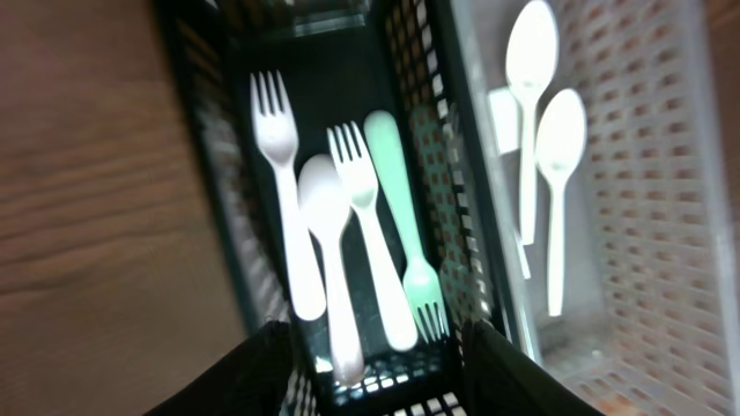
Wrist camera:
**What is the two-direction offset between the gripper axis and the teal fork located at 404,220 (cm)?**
right: 2.2 cm; down: 4.7 cm

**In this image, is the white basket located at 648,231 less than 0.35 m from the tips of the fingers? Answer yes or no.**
yes

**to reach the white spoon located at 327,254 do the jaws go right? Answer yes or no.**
no

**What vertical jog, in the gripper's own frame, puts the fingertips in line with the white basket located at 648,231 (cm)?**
down: 5.0 cm

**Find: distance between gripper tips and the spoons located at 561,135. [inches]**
9.6 in

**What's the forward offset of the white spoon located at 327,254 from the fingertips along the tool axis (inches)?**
5.5 in

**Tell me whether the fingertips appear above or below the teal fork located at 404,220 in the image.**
below

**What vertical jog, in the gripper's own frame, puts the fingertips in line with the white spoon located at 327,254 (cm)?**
down: 6.6 cm

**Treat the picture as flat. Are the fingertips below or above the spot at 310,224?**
below

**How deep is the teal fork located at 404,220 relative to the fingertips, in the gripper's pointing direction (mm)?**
154 mm

